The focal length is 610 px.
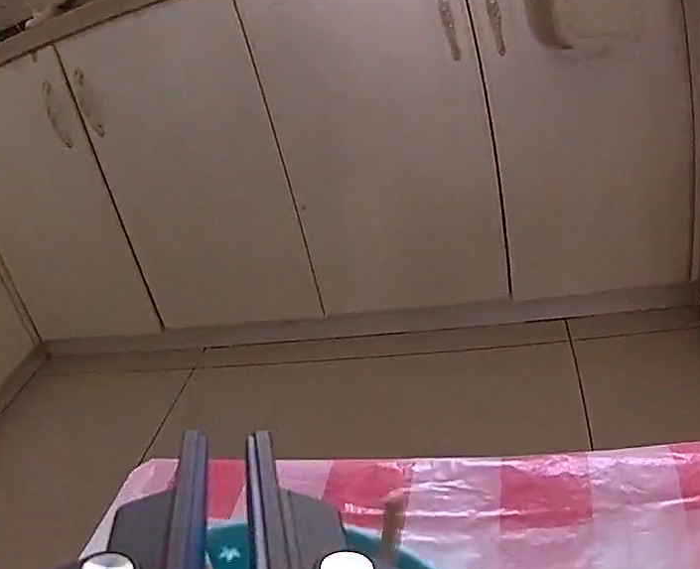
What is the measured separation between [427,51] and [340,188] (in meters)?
0.29

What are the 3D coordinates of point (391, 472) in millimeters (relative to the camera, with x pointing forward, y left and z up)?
(377, -29, -118)

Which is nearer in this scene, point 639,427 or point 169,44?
point 639,427

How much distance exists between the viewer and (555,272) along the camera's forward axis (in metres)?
1.11

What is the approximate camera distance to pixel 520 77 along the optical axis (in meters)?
0.94

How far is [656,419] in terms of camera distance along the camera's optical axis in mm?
908

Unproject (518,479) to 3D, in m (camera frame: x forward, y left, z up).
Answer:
(0.351, -0.107, -0.116)

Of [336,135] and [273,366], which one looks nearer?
[336,135]

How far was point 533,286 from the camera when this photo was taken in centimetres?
113.5

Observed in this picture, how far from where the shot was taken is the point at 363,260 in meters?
1.16

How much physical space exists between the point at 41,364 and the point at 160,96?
0.81 metres

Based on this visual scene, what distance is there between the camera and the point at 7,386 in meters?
1.28

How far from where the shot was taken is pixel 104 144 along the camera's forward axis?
3.603 ft

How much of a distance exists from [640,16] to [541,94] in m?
0.23

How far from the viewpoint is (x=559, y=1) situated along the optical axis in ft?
2.49

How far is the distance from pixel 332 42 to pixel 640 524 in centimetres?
86.3

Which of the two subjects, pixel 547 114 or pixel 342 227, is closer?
pixel 547 114

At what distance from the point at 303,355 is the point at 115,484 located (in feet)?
1.52

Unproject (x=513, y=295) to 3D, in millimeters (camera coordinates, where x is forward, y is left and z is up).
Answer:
(1153, -318, -19)

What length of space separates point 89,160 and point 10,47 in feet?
0.96

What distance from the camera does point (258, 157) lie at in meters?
1.08

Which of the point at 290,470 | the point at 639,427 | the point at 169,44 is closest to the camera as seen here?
the point at 290,470

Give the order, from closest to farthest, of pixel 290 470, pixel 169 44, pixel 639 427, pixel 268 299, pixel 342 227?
1. pixel 290 470
2. pixel 639 427
3. pixel 169 44
4. pixel 342 227
5. pixel 268 299
